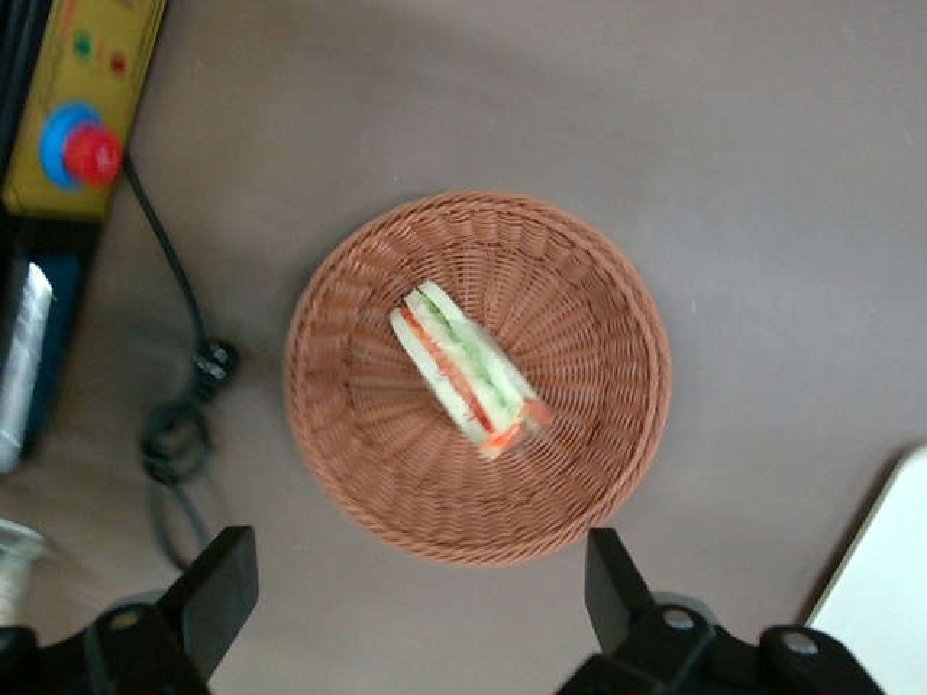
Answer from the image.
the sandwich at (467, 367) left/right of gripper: Right
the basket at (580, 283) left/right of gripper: Right
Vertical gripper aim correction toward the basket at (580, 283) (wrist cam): Up
